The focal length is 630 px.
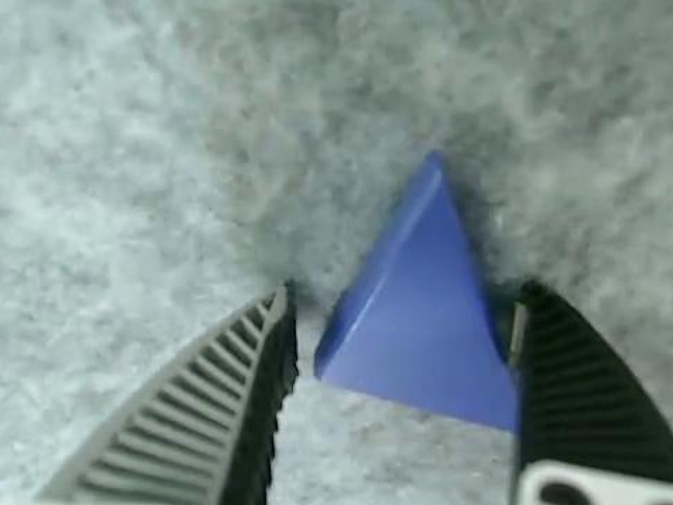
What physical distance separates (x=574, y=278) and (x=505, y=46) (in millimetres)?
48

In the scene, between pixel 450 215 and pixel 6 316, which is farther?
pixel 6 316

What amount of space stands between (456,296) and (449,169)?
2.2cm

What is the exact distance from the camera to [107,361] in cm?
13.0

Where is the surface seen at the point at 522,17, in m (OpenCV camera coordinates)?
(0.026, -0.033, 0.086)

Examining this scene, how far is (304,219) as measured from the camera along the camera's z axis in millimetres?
108

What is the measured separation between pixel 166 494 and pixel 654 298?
92 mm

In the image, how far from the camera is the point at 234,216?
108mm

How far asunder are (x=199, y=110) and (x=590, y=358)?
7.2 cm

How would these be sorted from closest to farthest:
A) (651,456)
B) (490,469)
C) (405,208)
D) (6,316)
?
(651,456)
(405,208)
(6,316)
(490,469)

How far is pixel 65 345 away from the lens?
12.7 cm

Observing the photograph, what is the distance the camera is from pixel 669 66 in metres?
0.09

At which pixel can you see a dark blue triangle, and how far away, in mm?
(424, 305), 109 mm

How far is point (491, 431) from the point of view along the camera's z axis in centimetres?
14.3

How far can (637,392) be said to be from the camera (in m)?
0.09

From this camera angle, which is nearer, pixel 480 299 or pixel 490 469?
pixel 480 299

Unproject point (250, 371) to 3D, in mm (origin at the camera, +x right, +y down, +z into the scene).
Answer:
(-13, 18, 100)

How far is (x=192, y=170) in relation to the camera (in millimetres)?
103
